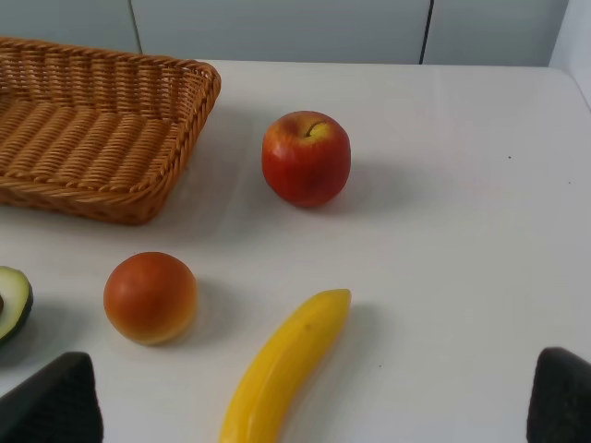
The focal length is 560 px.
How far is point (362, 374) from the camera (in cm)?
40.8
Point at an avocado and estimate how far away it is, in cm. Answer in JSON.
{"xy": [10, 303], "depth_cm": 40.5}
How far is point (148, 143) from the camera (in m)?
0.556
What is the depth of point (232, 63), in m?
0.675
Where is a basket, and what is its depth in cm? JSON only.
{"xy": [91, 139], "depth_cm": 55.6}
